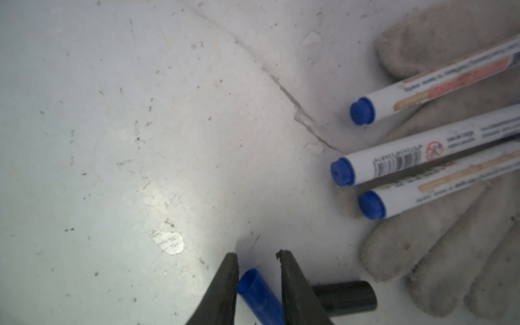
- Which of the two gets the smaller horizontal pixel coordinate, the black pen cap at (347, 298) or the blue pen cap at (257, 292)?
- The blue pen cap.
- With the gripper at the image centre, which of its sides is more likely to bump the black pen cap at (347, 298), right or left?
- Right.
